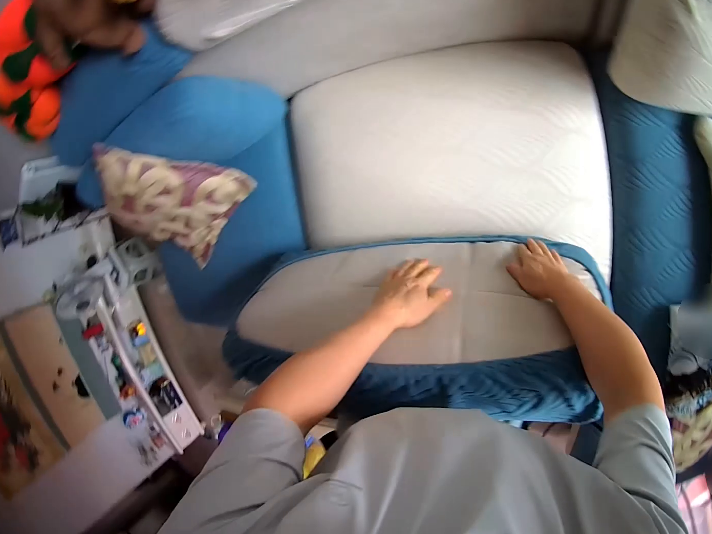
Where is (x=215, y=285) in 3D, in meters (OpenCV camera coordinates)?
(-0.489, 0.068, 1.027)

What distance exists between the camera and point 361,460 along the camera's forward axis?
238 mm

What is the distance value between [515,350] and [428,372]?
0.411 ft

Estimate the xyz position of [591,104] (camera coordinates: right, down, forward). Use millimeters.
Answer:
(549, -372, 511)

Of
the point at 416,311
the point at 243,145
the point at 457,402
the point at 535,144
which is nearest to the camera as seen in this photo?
the point at 457,402

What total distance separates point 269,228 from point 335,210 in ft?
0.736

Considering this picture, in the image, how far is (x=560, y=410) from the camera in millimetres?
352

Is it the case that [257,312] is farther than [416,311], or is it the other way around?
[257,312]

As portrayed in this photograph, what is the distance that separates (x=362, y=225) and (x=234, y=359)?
418mm

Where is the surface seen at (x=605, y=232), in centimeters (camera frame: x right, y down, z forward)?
(60.5, -7.6, 58.8)

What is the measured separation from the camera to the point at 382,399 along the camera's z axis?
0.453 metres

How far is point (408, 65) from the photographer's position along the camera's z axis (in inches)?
24.96

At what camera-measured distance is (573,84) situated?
511 mm

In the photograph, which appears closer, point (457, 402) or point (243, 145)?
point (457, 402)

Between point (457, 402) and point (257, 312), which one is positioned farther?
point (257, 312)

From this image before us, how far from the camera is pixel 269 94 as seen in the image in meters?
0.689

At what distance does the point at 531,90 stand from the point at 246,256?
88.8 cm

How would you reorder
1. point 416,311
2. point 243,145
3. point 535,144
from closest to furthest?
point 416,311 < point 535,144 < point 243,145

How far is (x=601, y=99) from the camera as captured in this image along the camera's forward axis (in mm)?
489

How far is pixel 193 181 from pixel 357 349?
0.643 meters

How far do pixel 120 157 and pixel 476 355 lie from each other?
0.844 m

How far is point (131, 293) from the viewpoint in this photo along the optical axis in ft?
7.104

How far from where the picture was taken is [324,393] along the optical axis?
1.157 ft
